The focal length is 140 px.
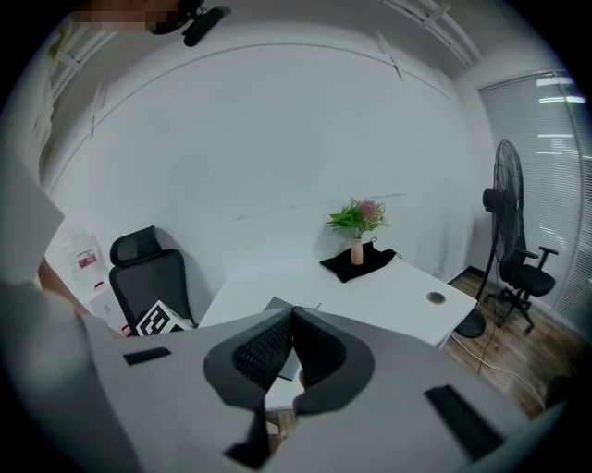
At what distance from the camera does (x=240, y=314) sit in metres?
0.43

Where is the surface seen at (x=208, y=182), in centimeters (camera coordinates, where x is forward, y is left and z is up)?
(57.3, 40.7, 26.8)

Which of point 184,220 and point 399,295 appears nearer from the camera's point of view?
point 399,295

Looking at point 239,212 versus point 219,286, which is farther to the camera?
point 219,286

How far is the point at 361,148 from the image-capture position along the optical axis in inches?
24.80

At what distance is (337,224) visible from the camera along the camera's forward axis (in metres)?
0.61

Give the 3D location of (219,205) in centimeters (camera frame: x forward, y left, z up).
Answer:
(60.7, 35.6, 15.9)

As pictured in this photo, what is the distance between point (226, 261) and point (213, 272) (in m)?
0.11

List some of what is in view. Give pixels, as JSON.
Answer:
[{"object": "standing fan", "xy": [504, 223]}]

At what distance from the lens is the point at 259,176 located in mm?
603

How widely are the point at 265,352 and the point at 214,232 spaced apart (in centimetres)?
68.5

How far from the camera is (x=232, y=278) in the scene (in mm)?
698

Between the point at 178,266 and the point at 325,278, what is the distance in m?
0.71

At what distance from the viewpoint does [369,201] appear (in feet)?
1.83

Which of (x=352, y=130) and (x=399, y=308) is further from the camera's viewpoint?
(x=352, y=130)

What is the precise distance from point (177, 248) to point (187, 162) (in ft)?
1.46

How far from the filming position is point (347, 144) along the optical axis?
0.62 meters

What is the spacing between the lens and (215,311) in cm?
45.6
